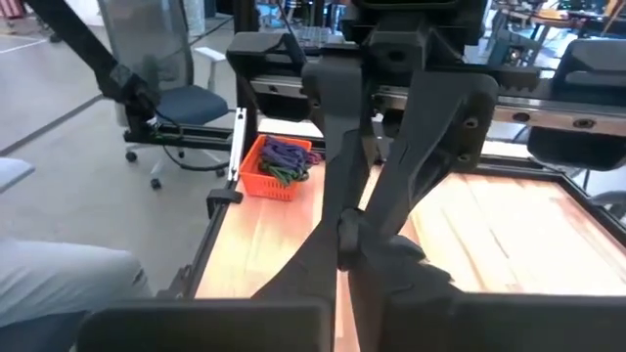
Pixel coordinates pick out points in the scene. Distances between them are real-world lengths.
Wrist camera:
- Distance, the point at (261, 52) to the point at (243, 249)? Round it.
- 15 inches
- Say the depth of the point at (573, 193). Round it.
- 27 inches
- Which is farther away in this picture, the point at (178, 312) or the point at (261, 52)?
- the point at (261, 52)
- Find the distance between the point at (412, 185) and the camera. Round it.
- 5 inches
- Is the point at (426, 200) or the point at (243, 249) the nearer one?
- the point at (243, 249)
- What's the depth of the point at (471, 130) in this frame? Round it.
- 5 inches
